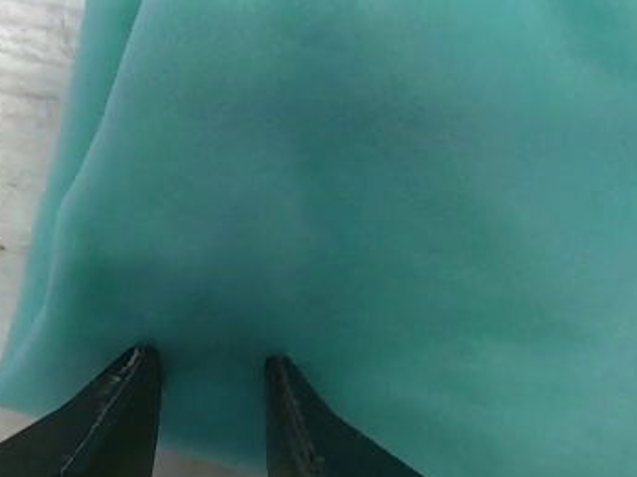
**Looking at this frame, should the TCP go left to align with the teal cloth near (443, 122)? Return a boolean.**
False

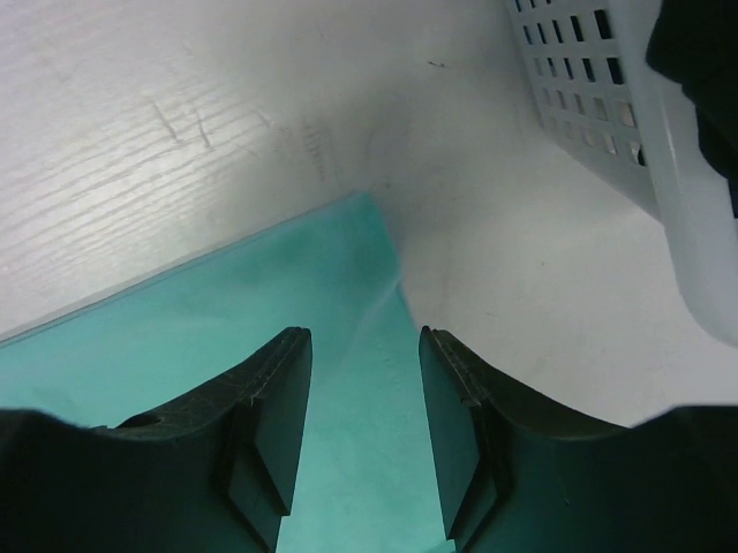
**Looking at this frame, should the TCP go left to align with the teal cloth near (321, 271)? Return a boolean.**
True

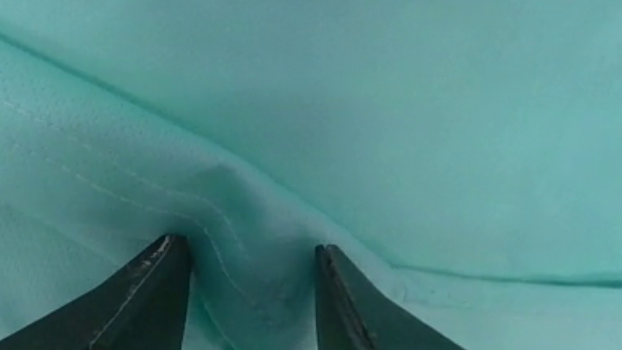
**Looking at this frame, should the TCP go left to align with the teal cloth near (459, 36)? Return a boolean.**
False

